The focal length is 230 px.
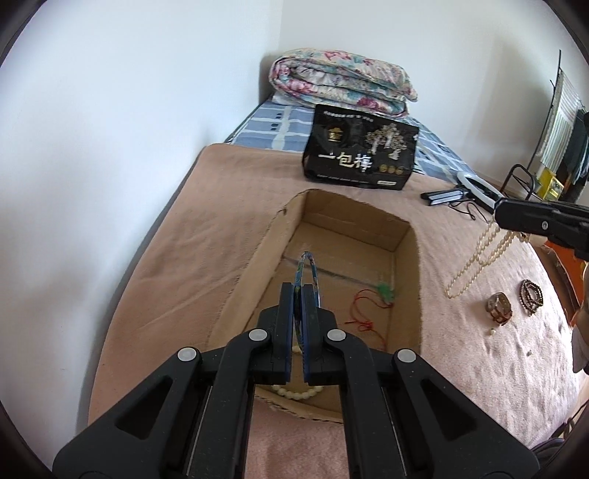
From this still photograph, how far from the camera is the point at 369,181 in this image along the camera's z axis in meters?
0.44

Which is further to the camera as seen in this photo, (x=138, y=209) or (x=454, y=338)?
(x=138, y=209)

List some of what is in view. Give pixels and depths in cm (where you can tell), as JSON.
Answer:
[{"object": "dark bead bracelet", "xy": [531, 296]}, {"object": "watch", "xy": [498, 307]}, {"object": "folded quilt", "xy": [339, 85], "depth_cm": 88.8}, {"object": "black bag", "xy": [363, 153], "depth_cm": 40.9}, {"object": "cream bead bracelet", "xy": [298, 395]}, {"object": "loose pearl", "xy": [491, 332]}]

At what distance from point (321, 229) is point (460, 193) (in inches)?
17.10

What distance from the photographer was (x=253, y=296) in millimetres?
224

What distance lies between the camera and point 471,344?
214 mm

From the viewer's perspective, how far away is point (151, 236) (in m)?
0.30

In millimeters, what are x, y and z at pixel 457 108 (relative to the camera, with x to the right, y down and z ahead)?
(1242, -951, 1219)

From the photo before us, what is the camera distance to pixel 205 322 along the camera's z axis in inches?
8.49

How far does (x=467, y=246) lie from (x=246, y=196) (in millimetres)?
442

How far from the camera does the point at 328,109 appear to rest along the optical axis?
0.36 m

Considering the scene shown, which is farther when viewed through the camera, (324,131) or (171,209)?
(324,131)

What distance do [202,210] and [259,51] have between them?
82.7 centimetres

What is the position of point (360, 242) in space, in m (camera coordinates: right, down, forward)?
(0.097, 0.014, 0.328)

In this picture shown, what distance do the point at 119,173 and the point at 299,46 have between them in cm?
141.5

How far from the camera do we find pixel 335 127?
38.0 centimetres

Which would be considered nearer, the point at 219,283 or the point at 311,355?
the point at 311,355

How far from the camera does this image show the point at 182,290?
238 millimetres
